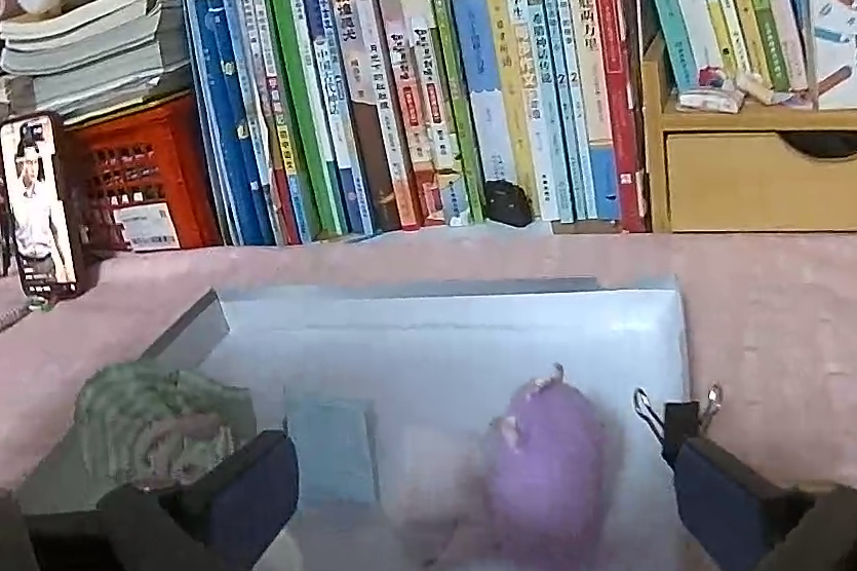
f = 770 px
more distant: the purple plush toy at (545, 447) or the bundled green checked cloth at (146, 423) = bundled green checked cloth
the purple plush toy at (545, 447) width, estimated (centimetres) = 4.3
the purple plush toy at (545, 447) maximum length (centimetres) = 7.1
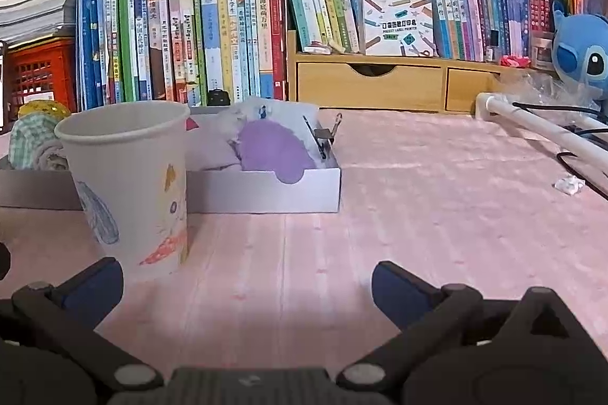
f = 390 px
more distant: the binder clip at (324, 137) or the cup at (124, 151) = binder clip
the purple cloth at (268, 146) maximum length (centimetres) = 6.4
